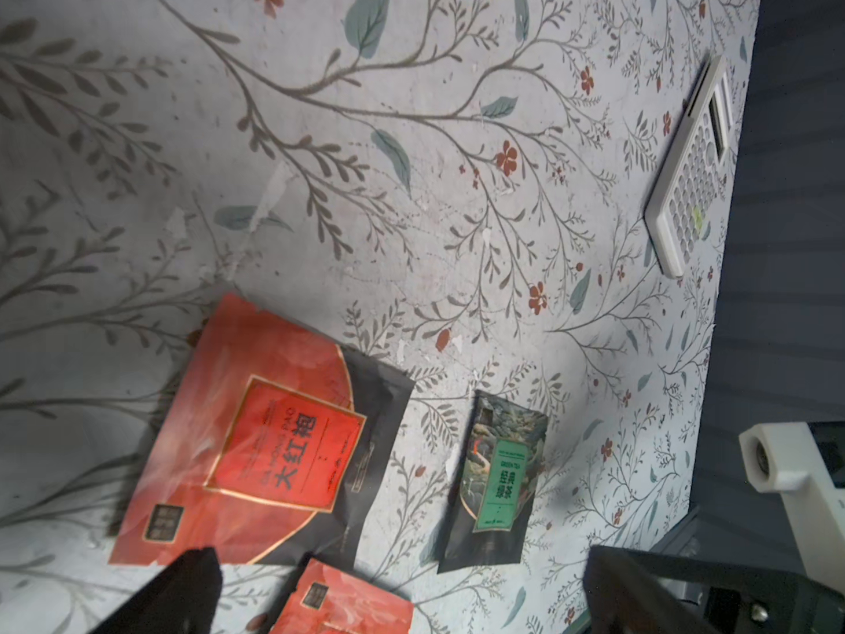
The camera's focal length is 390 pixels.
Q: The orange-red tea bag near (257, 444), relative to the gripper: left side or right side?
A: left
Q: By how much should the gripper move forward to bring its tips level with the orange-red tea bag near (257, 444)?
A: 41 millimetres
